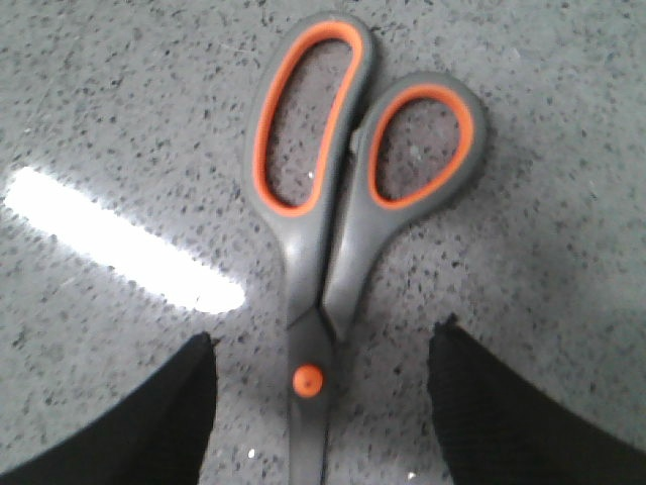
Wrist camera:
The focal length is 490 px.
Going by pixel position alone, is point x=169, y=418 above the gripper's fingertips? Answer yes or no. no
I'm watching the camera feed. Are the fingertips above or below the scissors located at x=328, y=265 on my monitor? below
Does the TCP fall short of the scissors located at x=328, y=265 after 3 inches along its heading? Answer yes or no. no
